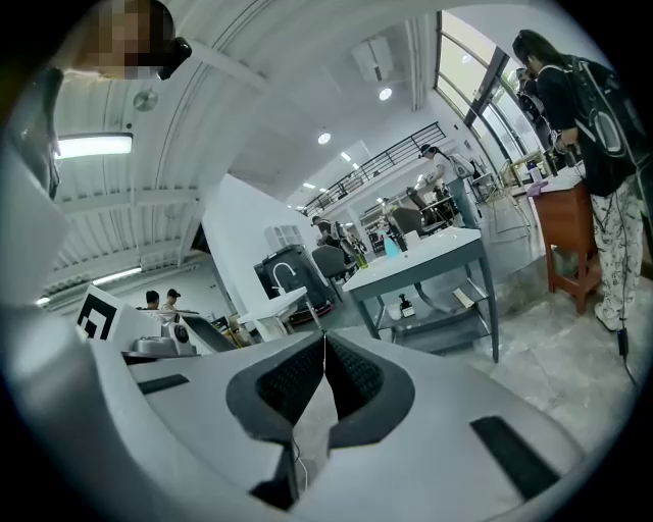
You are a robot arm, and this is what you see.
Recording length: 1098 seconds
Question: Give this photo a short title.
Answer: Gripper's view of a busy workspace

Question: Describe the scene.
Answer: A fisheye view shows a bright indoor workspace with a high white ceiling, tall windows and several people. Dark gripper jaws are in the foreground, with a grey and white table on the floor beyond them. A person wearing a backpack stands at a brown wooden desk on the right.

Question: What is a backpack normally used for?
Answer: Carrying belongings on the back

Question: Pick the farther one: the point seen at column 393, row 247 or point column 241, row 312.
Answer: I think point column 241, row 312.

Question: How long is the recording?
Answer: The recording is 1098 seconds long.

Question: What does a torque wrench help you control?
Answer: It helps you control how tightly a bolt or nut is turned.

